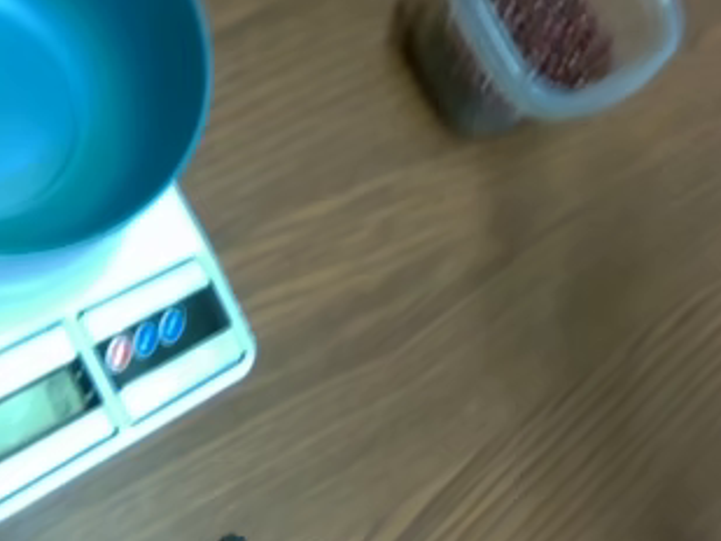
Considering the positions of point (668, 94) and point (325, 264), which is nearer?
point (325, 264)

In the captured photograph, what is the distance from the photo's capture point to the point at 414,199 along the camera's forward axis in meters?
0.46

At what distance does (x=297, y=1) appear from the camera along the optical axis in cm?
45.7

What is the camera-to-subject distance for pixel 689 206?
1.972 feet

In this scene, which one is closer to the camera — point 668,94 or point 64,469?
point 64,469

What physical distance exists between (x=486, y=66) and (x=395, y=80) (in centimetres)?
6.7

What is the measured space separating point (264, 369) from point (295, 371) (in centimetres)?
1.7

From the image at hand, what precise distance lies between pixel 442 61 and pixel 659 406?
0.860 feet

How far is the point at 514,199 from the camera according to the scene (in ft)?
1.67

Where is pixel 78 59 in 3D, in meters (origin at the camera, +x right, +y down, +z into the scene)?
(-0.122, -0.092, 0.319)

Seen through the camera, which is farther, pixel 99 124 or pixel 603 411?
pixel 603 411

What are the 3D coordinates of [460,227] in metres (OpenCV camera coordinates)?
(0.057, -0.025, 0.478)

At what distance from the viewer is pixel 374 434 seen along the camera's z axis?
1.329 feet

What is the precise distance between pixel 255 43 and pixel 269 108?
0.04 m

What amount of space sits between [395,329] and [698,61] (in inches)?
15.08

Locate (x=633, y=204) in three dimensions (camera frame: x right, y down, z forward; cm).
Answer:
(18.3, -4.4, 56.9)

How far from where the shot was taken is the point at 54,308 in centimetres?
30.7

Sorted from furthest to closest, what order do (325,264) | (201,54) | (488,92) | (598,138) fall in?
(598,138)
(488,92)
(325,264)
(201,54)

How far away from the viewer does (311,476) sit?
37.7cm

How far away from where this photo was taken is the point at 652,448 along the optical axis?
1.682 feet

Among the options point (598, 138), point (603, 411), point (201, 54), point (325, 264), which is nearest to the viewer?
point (201, 54)

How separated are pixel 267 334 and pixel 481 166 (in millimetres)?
193

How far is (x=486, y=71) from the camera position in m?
0.44
